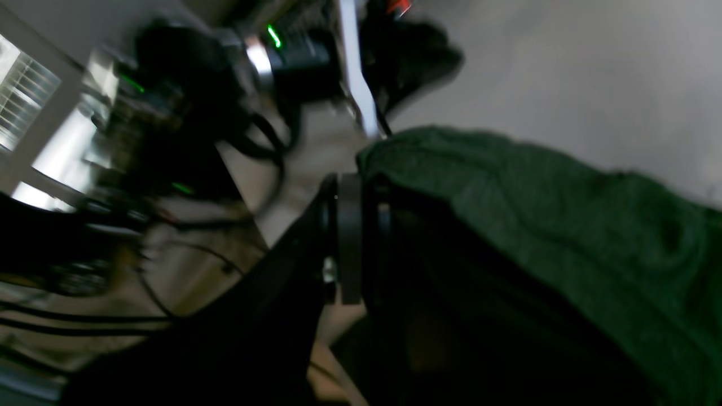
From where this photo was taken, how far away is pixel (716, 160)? Depth: 0.19 m.
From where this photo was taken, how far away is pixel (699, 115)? Depth: 0.20 m.
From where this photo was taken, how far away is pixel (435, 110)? Depth: 0.36 m.
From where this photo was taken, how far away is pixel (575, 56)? Depth: 0.28 m.
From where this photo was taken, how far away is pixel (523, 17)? Depth: 0.35 m.
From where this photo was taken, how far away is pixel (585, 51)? Depth: 0.28 m.
